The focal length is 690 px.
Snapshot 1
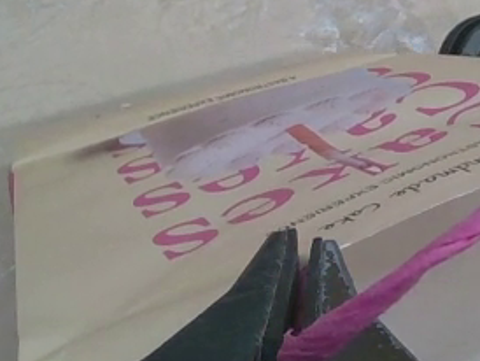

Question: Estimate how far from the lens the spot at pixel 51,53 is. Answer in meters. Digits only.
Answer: 0.441

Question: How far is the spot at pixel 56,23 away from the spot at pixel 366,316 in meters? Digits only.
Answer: 0.394

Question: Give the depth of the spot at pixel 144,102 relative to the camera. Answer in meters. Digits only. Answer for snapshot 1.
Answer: 0.443

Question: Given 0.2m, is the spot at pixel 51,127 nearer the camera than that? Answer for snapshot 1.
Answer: no

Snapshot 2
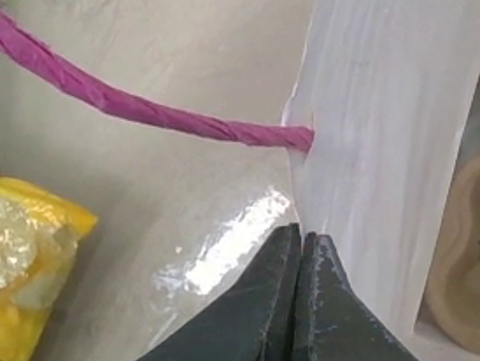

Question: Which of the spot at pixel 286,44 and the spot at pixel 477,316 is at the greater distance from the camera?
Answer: spot at pixel 286,44

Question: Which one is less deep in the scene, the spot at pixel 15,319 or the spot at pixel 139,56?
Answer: spot at pixel 15,319

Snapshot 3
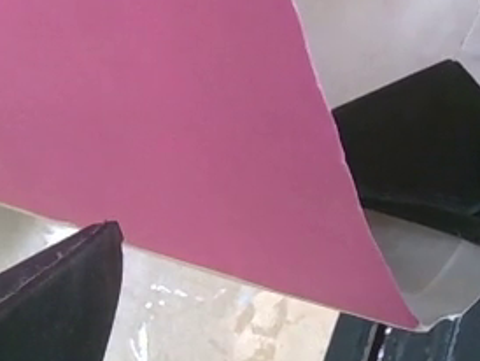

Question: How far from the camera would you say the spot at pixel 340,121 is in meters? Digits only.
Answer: 0.215

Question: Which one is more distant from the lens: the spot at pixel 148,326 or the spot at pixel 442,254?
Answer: spot at pixel 148,326

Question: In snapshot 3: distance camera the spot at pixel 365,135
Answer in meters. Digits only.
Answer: 0.208

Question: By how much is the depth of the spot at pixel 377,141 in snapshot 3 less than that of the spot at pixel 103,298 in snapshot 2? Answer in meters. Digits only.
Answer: 0.221

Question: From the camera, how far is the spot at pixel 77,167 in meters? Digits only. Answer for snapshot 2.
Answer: 0.433

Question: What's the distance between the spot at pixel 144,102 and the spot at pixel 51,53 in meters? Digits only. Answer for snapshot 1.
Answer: 0.064

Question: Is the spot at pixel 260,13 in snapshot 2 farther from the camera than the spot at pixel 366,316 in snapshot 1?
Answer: yes

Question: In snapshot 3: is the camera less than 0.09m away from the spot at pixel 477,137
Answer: no

